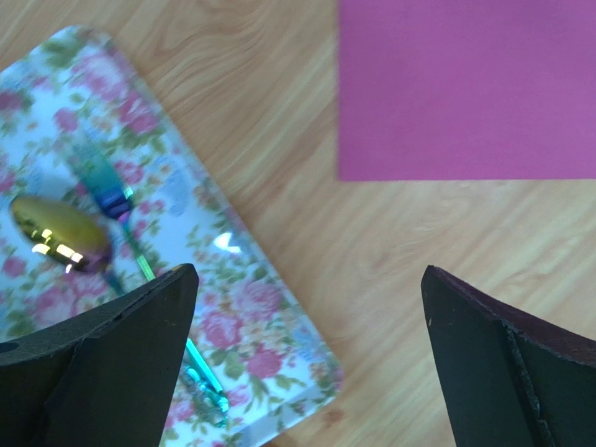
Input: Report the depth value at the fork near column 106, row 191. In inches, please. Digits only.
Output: 10.7
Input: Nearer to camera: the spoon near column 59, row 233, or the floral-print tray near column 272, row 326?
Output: spoon
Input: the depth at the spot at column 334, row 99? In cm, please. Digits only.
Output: 26.7
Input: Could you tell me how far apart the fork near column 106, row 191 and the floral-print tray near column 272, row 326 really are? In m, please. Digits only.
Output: 0.146
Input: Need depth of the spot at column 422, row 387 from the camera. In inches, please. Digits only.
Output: 11.9
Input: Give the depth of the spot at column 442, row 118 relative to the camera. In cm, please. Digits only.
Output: 26.9
